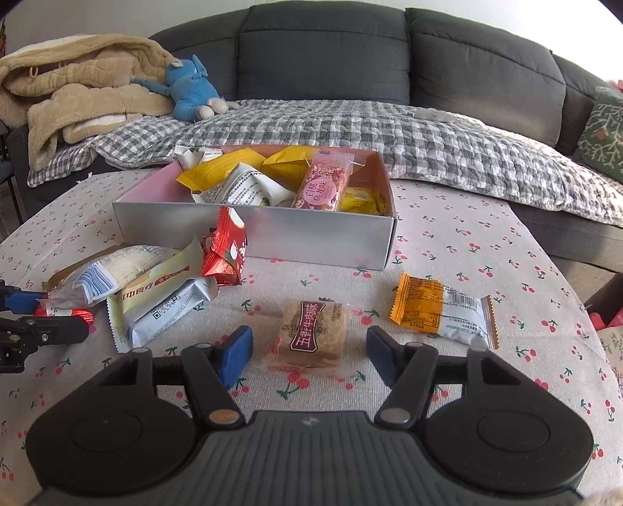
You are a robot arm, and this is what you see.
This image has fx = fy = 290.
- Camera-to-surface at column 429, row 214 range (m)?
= 0.300
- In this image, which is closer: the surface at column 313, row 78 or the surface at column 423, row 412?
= surface at column 423, row 412
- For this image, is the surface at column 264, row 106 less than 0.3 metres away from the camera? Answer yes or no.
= no
